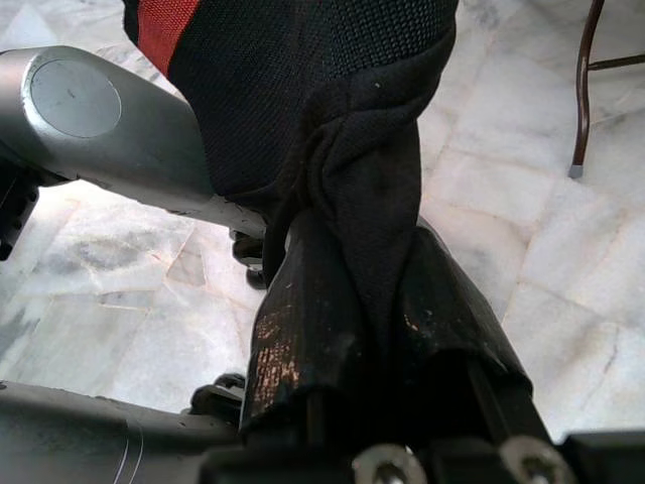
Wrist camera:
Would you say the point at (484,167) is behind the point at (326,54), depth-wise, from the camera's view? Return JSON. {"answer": true}
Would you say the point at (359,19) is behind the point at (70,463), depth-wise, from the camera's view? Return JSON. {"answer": false}
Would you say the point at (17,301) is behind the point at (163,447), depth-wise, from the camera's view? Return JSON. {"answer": true}
